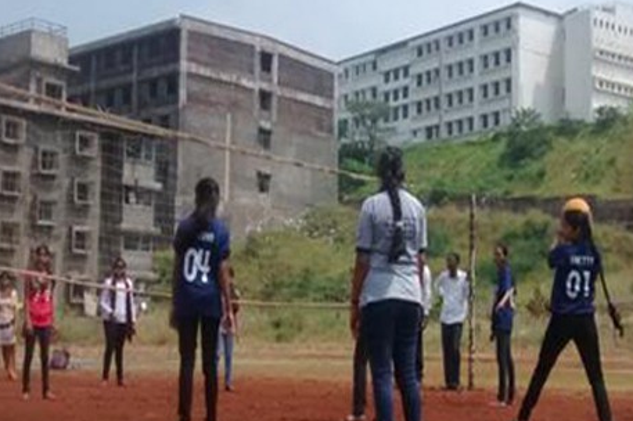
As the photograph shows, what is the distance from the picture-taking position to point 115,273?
17.3 m

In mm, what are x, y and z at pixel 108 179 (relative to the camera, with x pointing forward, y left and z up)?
(55415, 9831, 1472)

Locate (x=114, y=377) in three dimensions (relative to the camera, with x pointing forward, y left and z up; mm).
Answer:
(20056, 3474, -2873)

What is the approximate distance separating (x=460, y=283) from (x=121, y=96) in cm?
5499

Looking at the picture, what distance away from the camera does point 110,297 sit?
17039mm

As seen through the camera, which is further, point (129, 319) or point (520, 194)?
point (520, 194)

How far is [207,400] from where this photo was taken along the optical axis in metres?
9.11

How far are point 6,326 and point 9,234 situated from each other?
3355 cm

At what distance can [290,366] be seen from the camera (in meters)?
27.4

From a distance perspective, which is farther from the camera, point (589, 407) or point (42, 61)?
point (42, 61)

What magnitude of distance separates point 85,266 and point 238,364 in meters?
27.5

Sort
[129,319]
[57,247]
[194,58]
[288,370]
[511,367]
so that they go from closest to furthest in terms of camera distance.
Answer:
[511,367] → [129,319] → [288,370] → [57,247] → [194,58]

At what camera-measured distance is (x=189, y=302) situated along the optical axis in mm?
9056

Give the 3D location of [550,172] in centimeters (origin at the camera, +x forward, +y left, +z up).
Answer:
(7440, -1516, 247)

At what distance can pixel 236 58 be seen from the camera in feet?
223

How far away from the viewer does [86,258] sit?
5361cm

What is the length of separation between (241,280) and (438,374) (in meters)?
33.5

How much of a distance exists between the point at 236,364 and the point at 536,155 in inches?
2135

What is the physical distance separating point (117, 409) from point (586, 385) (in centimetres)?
1014

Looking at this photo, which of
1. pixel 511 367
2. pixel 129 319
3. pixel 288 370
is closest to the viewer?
pixel 511 367

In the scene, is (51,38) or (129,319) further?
(51,38)

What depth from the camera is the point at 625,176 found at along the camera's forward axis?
69958 mm

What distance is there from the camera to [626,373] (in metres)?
24.5
